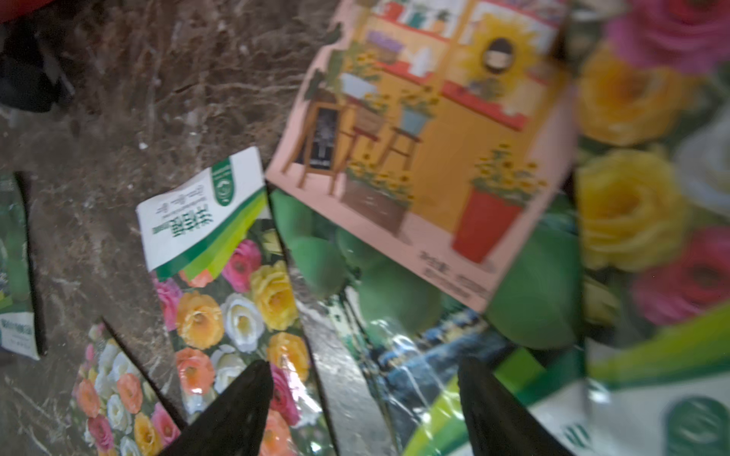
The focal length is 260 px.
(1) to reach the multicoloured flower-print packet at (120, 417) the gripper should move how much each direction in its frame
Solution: 20.3 cm left, 14.0 cm down and 6.0 cm forward, relative to the hand.
